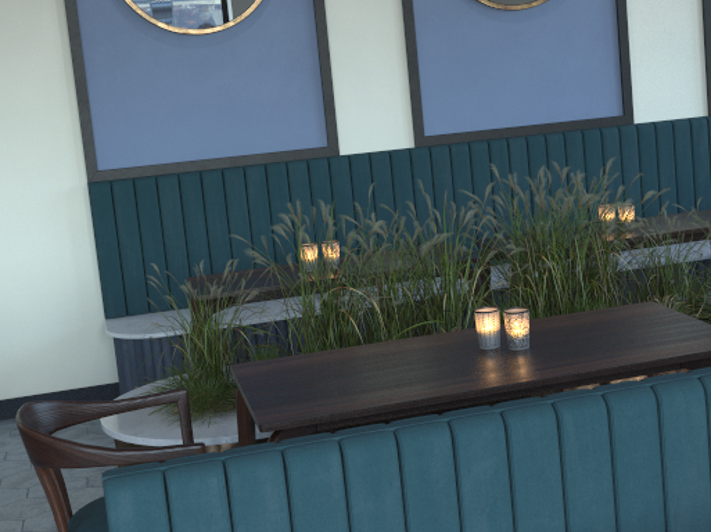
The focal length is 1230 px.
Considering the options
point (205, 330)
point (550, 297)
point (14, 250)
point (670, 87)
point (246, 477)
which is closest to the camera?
point (246, 477)

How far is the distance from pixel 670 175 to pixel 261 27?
96.9 inches

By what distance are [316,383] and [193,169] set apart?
3070 millimetres

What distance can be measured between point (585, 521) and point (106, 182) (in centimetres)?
431

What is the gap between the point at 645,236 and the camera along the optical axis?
5.01m

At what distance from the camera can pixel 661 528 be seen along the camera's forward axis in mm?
2523

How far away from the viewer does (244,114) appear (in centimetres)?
647

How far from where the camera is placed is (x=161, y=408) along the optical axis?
14.7 ft

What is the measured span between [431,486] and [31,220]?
4.36 metres

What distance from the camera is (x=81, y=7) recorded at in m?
6.23

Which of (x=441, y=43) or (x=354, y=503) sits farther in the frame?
(x=441, y=43)

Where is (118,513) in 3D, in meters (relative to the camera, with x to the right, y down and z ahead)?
(-0.43, 0.45, 2.28)

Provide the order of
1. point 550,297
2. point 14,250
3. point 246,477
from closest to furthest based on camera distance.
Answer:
point 246,477 → point 550,297 → point 14,250

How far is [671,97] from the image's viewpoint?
6.95 meters

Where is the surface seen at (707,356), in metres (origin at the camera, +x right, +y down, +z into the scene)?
(1.01, 0.26, 3.46)

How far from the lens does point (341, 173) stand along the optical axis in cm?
654

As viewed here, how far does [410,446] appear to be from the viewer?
2382mm

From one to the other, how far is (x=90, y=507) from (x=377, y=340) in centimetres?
135

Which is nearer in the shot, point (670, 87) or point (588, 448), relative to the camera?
point (588, 448)

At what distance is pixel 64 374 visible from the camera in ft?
21.3

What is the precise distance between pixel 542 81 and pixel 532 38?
0.80ft

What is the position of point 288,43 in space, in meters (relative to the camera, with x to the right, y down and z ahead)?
(-0.35, -1.17, 6.46)

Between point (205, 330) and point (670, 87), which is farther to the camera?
point (670, 87)
